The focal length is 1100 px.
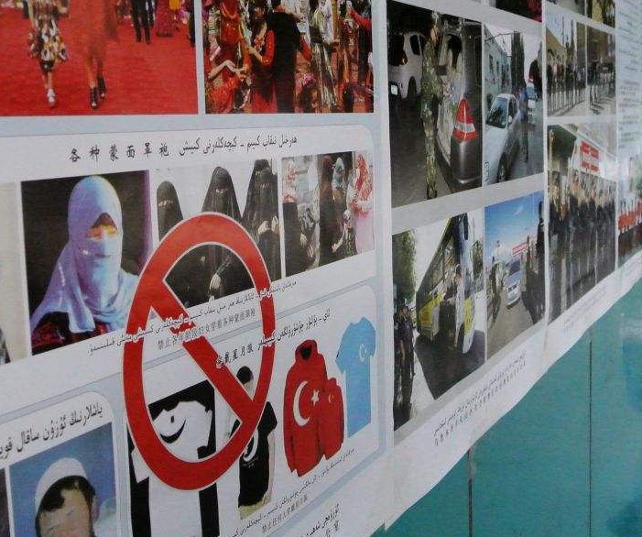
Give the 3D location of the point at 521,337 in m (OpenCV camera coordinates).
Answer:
(0.33, 0.11, 1.78)

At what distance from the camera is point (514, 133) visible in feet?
5.57

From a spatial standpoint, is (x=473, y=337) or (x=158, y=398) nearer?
(x=158, y=398)

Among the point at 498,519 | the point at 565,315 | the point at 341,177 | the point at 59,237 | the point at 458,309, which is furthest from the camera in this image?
the point at 565,315

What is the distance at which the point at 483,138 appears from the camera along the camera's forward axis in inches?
61.5

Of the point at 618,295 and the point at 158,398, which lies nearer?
the point at 158,398

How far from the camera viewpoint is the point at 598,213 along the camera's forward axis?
2.39m

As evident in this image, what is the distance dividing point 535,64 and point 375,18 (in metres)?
0.69

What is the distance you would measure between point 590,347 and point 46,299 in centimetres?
189

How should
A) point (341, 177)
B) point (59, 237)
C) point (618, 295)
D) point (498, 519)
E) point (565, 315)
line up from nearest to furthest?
point (59, 237) → point (341, 177) → point (498, 519) → point (565, 315) → point (618, 295)

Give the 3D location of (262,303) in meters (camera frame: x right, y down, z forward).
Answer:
(-0.05, 0.03, 0.98)

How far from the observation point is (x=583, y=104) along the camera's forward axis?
2.23 meters

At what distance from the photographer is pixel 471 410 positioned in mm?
1559

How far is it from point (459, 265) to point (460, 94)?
0.23 meters

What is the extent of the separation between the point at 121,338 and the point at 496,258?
3.03ft

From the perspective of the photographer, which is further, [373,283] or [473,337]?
[473,337]

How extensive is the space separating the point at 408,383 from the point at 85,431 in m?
0.62

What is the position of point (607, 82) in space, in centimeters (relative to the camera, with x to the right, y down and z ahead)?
(66, -43, 250)

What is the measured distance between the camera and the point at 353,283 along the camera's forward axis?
1.17 metres

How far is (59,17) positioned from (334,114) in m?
0.42

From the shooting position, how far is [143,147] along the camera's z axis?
81cm

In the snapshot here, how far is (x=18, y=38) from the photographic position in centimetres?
70

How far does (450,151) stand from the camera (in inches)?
56.2
